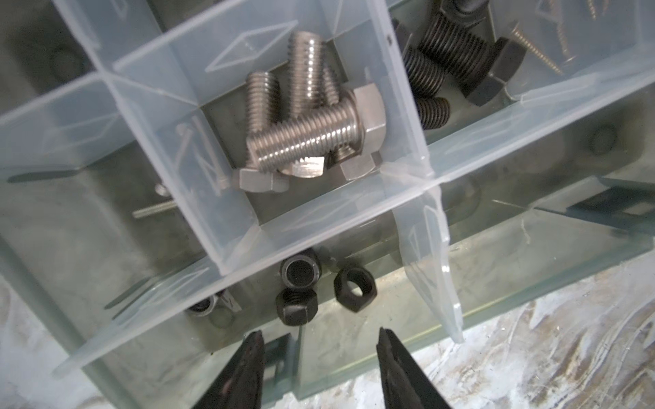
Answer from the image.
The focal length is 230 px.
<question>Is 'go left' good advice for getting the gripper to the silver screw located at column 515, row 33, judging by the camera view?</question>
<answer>no</answer>
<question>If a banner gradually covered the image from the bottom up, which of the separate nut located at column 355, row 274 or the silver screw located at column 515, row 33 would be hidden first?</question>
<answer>the separate nut</answer>
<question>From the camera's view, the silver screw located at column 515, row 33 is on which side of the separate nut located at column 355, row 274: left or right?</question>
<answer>right</answer>
